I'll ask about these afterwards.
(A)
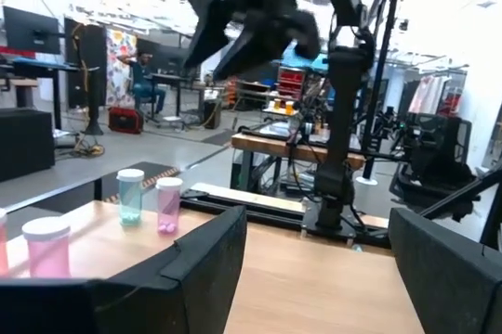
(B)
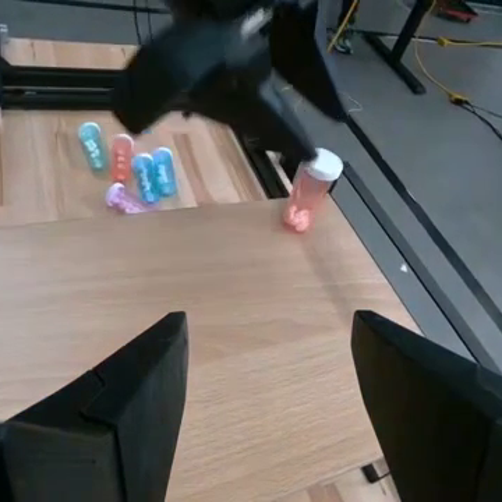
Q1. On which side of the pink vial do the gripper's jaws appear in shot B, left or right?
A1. Right.

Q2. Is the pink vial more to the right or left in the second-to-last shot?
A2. Left.

